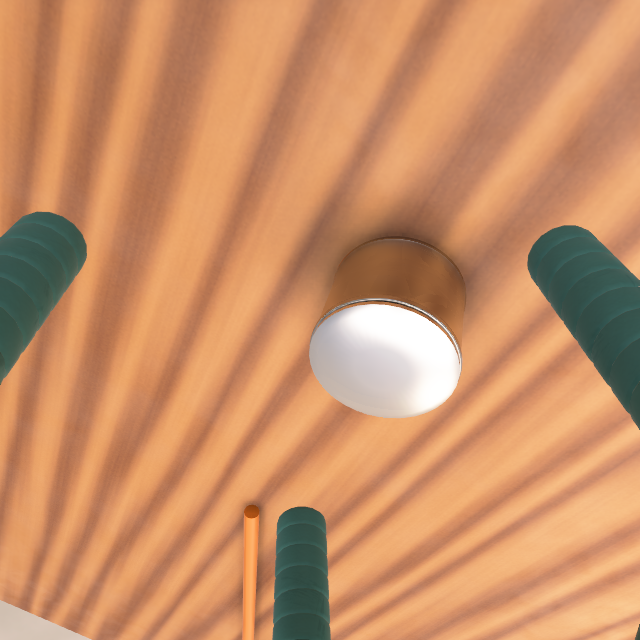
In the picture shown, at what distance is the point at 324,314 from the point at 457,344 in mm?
57

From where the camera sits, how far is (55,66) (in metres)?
0.258

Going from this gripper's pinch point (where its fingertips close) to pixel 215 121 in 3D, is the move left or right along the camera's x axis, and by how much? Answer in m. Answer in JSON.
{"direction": "left", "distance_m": 0.044}

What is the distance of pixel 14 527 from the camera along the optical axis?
0.573 meters

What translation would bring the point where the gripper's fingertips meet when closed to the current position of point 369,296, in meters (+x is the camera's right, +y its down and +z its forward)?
(0.023, -0.019, 0.103)

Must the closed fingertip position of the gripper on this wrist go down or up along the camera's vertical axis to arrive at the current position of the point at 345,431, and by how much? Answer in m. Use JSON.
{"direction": "down", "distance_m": 0.063}

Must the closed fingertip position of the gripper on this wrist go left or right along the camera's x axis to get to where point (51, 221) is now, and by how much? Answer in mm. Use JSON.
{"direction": "left", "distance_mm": 46}

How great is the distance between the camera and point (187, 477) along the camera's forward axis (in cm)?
44.1

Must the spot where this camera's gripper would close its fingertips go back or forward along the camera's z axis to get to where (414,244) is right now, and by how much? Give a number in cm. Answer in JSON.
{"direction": "forward", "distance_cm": 13.5}

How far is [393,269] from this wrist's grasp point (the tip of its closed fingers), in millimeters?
127

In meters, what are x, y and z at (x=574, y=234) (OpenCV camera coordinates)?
(0.048, -0.016, 0.107)

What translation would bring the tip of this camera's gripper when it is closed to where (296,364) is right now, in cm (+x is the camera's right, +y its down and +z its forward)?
(-1.1, 1.8, 20.8)

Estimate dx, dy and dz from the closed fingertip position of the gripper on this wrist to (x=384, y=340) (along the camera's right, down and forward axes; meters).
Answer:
(0.030, 0.000, 0.106)

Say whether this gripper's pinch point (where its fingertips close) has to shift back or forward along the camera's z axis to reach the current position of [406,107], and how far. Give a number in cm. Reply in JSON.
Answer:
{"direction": "forward", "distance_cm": 10.3}

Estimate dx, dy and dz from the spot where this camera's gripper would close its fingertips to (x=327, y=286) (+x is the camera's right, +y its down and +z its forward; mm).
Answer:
(7, -26, 168)

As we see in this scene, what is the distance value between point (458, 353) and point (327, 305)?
0.198 feet

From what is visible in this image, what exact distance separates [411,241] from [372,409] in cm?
8.1

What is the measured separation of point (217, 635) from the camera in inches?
24.42

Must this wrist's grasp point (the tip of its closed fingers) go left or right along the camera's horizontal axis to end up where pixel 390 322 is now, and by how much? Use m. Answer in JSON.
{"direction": "right", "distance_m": 0.031}

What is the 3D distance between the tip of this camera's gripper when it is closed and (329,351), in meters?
0.117
